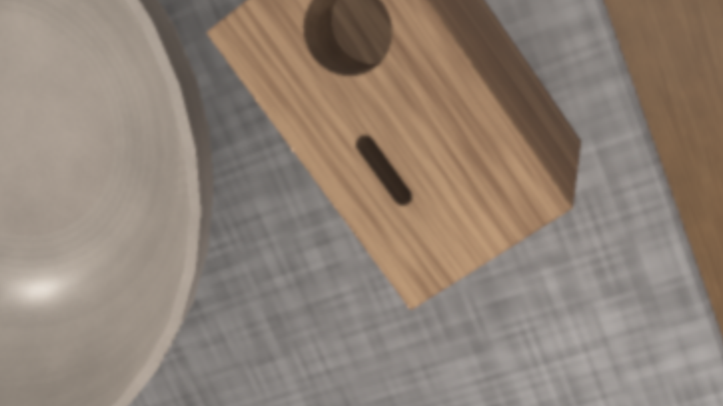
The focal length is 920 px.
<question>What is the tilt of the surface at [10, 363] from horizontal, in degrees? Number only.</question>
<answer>50</answer>
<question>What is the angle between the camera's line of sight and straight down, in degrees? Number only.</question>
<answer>22</answer>
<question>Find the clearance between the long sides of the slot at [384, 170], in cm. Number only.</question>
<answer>0.5</answer>
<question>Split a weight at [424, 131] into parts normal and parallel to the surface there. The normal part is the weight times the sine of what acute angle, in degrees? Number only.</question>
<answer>90</answer>
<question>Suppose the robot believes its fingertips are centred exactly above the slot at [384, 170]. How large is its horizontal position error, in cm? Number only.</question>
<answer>4.0</answer>
